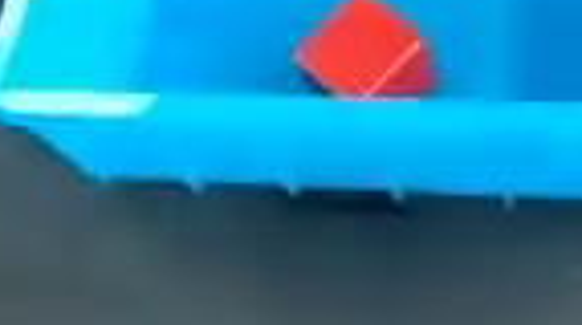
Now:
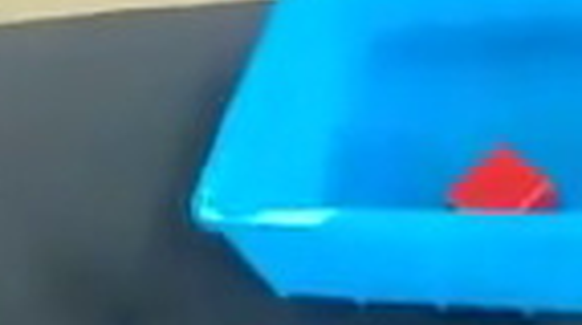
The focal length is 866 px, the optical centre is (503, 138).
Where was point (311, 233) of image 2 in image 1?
[133, 122]
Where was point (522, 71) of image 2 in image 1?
out of view
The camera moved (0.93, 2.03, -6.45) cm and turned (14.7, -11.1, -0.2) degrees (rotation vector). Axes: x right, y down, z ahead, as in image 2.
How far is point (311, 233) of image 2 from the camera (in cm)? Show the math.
Same point in image 1: (133, 122)
Lens distortion: too large to triangulate
Estimated depth ≈ 29.0 cm
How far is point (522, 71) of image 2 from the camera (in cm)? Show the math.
Same point in image 1: out of view, so can't triangulate
Estimated depth ≈ 39.8 cm
